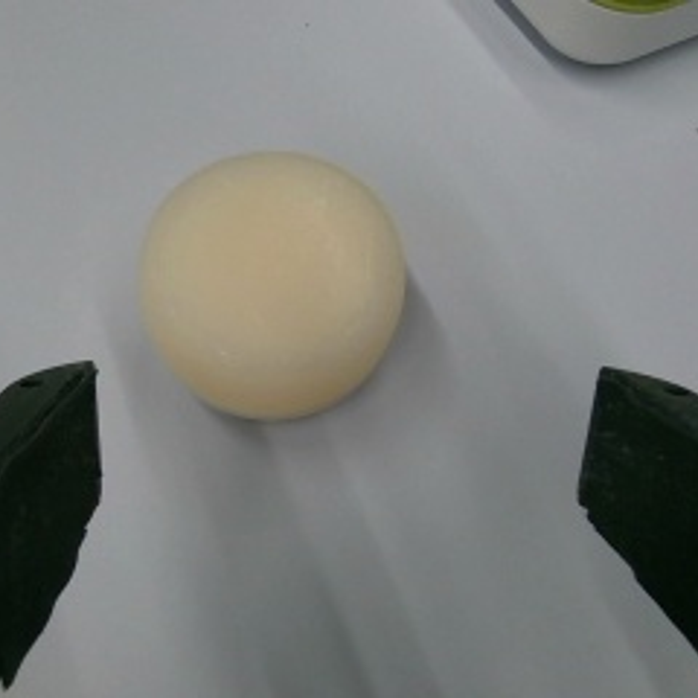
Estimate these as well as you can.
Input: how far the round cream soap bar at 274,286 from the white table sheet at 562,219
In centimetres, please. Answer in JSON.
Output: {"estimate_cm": 10.4}
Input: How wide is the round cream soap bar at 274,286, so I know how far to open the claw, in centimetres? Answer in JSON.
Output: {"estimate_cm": 6.3}
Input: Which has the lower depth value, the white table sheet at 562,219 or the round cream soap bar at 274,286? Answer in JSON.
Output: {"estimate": "round cream soap bar"}
